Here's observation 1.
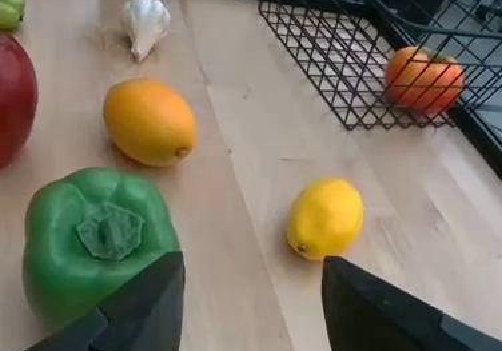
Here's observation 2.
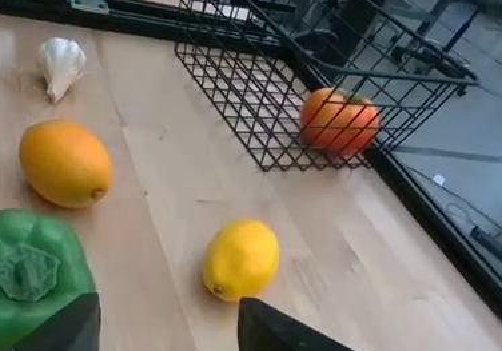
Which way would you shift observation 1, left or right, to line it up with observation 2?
Left.
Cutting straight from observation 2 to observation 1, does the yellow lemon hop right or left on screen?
Right.
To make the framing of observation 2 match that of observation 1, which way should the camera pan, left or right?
Left.
